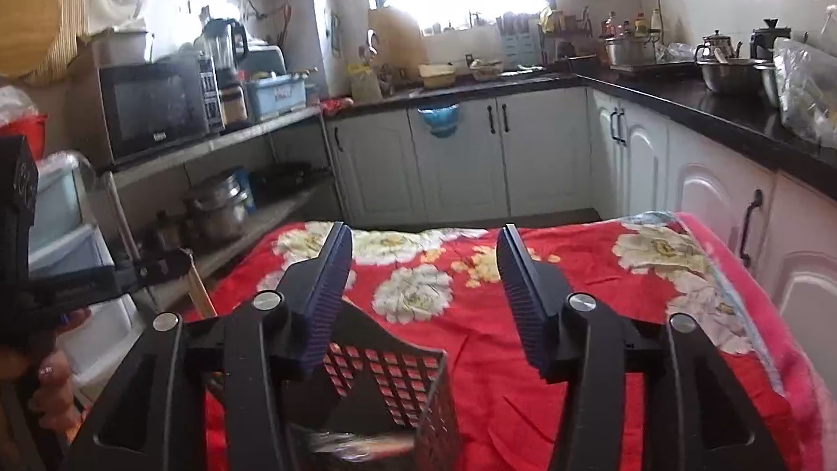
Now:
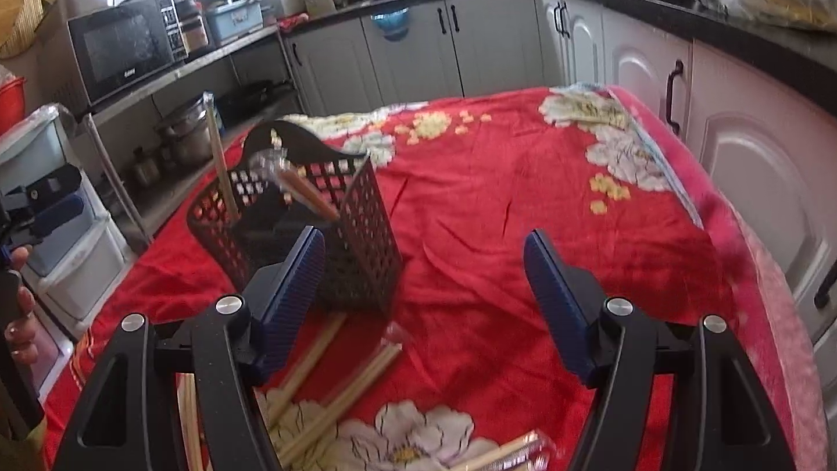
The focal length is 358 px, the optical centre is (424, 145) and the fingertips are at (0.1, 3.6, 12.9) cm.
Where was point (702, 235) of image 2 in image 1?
[783, 404]
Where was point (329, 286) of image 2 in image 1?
[372, 470]
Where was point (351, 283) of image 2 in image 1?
[401, 470]
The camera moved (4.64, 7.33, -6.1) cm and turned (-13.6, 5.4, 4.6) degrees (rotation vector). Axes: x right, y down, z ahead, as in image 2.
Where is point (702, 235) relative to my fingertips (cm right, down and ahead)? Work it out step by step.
Match in image 1: (783, 404)
Lens distortion: too large to triangulate
Estimated depth ≈ 23.2 cm
Right of the camera ≈ 24.1 cm
Down from the camera ≈ 7.8 cm
Offset = (right, down, depth) - fingertips = (24.1, 7.8, 23.2) - (0.1, 3.6, 12.9) = (24.0, 4.2, 10.3) cm
Would closing now pinch that exact spot? no
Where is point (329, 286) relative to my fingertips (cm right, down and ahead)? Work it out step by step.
Match in image 1: (372, 470)
Lens distortion: too large to triangulate
Estimated depth ≈ 27.7 cm
Right of the camera ≈ -8.0 cm
Down from the camera ≈ 11.9 cm
Offset = (right, down, depth) - fingertips = (-8.0, 11.9, 27.7) - (0.1, 3.6, 12.9) = (-8.1, 8.3, 14.8) cm
Would closing now pinch that exact spot? no
